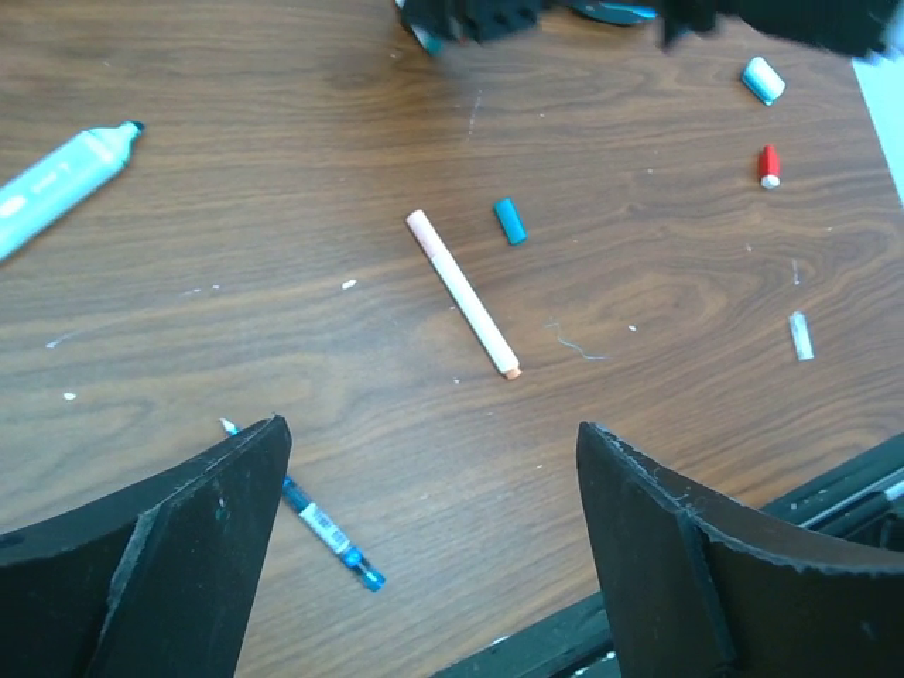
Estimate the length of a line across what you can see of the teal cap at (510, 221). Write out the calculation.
Actual size ≈ 3.3 cm
Opposite edges: (500, 199), (520, 243)
Size in the image = √((520 - 500)² + (243 - 199)²) = 48 px
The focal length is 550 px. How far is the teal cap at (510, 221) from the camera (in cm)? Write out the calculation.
Depth = focal length × actual size / size in the image = 550 × 3.3 / 48 = 37.8 cm
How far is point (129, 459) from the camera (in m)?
0.26
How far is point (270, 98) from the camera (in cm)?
33.0
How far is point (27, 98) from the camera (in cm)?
27.6
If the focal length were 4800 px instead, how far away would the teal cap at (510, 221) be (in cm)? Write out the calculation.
Depth = focal length × actual size / size in the image = 4800 × 3.3 / 48 = 330.0 cm
